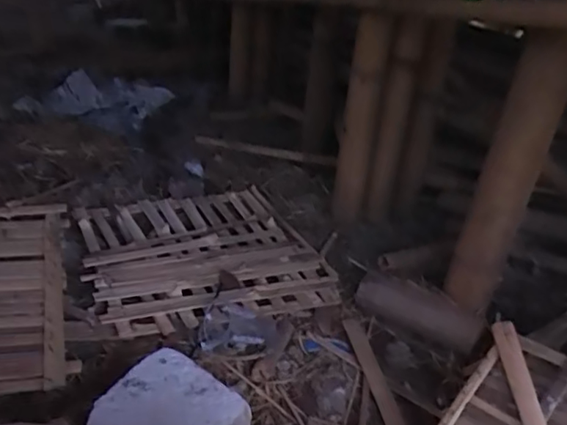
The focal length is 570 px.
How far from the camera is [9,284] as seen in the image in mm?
1002

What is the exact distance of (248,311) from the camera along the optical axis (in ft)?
3.800

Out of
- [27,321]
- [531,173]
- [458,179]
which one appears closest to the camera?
[27,321]

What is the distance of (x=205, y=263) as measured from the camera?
1257 mm

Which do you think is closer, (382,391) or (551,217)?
(382,391)

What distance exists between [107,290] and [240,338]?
10.98 inches

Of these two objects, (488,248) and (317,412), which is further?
(488,248)

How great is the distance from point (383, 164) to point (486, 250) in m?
0.528

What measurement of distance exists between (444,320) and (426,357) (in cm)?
8.5

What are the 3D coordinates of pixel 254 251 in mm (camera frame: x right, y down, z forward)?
(-69, 91, 1333)

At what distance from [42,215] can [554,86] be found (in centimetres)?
99.3

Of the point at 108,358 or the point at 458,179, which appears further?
the point at 458,179

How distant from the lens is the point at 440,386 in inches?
43.01

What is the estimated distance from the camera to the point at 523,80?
1.022 meters

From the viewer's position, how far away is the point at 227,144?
1.850m

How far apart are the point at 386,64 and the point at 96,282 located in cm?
83.7

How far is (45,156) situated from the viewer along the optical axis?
1499mm

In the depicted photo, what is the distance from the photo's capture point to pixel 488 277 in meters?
1.162

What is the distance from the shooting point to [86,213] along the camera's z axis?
1326 mm

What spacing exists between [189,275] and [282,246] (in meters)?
0.264

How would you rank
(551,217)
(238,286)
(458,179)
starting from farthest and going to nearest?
1. (458,179)
2. (551,217)
3. (238,286)

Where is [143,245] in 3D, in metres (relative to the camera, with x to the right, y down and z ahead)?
(-0.313, 0.075, 1.268)

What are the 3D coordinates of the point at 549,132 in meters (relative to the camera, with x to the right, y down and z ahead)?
(0.476, -0.144, 1.054)
